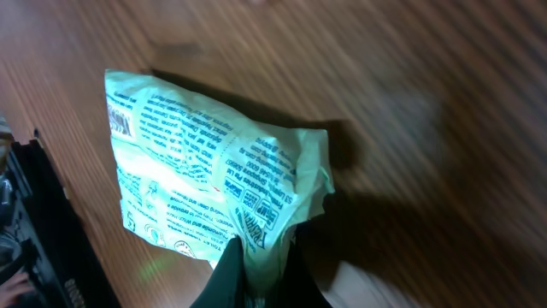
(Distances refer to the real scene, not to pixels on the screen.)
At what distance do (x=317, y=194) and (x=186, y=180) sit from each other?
51 millimetres

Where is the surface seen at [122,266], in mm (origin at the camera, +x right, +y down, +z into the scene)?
(-108, 83, 200)

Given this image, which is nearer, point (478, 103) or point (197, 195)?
point (478, 103)

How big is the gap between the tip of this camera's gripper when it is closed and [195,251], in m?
0.034

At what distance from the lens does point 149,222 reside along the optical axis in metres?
0.123

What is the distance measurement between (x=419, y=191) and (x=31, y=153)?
300 mm

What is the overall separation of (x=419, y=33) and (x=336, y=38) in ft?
0.074

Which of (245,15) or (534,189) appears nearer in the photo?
(534,189)

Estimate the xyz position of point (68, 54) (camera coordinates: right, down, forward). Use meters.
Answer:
(-0.135, -0.066, 0.183)

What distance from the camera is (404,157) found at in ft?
0.262

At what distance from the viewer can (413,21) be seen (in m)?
0.072

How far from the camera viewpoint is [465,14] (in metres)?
0.066

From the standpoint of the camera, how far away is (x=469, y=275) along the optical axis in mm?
77

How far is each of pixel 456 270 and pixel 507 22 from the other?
0.065m

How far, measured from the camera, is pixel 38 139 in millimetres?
246

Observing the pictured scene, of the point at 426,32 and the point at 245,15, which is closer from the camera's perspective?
the point at 426,32

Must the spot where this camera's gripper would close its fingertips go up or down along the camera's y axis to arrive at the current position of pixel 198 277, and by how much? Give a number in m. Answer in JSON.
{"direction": "down", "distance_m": 0.033}

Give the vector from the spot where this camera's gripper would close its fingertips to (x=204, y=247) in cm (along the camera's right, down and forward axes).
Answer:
(-2.5, 0.2, 1.2)

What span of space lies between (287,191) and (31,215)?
23.6cm

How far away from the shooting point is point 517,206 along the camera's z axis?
0.068 meters

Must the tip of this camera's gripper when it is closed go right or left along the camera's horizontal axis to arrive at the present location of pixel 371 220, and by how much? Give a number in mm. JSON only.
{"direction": "right", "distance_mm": 33}

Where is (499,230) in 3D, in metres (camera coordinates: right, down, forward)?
(0.059, 0.020, 0.071)

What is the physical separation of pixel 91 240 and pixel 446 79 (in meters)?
0.262

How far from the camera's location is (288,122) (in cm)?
9.9

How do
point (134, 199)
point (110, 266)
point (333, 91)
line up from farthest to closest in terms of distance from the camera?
1. point (110, 266)
2. point (134, 199)
3. point (333, 91)

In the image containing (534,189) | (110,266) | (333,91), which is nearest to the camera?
(534,189)

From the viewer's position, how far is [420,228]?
8.2 centimetres
